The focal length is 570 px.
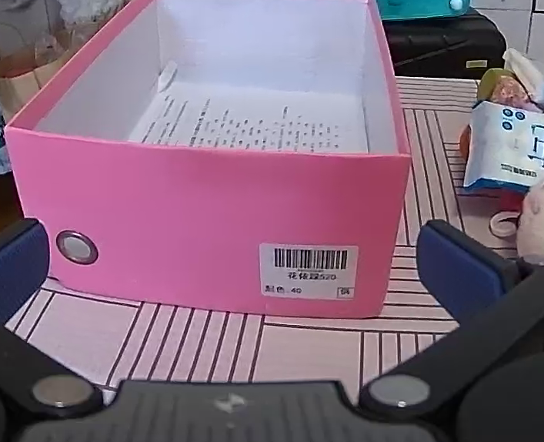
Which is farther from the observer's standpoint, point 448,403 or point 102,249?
point 102,249

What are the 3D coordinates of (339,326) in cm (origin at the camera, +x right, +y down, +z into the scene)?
(3.8, 6.0, 31.8)

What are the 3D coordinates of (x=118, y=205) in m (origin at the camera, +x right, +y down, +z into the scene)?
(-0.077, -0.006, 0.284)

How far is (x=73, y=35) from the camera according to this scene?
118.8 centimetres

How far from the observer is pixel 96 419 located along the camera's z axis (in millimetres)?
59

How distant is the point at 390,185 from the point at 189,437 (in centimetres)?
21.8

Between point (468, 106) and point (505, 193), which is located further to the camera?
point (468, 106)

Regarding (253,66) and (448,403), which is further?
(253,66)

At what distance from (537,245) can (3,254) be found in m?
0.29

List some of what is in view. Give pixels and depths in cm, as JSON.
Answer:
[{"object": "printed sheet", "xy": [255, 121], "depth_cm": 49.5}, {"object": "pink box", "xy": [215, 217], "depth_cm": 28.1}]

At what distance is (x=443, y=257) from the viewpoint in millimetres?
124

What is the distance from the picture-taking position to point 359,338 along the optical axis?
12.27 inches

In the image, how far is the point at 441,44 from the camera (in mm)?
1025

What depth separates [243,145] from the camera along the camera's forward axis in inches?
18.24

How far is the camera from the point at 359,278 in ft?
0.99

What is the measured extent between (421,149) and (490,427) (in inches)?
16.70

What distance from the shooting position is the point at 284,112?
1.655 ft

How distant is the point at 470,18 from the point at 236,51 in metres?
0.75
